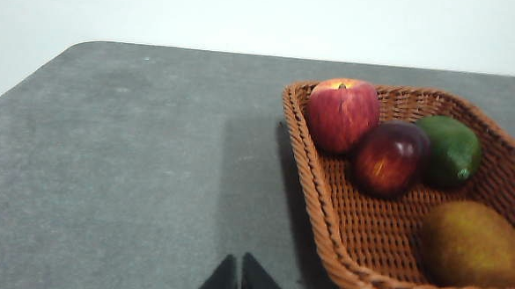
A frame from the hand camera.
Which side edge of the image is the orange-brown fruit not nearer to than the dark purple-red fruit at x=390, y=159, left or right?

Left

If a flash went off at the camera, which object would its light reach first, the orange-brown fruit or the red apple?

The orange-brown fruit

If the orange-brown fruit were pushed straight away from the red apple, which way would it move from the camera's view, right or left?

Right

If the red apple and the green fruit at x=450, y=149 swapped places, would the red apple end up farther left in the picture?

No

Does reaching the red apple with the camera take a longer move than reaching the orange-brown fruit?

Yes

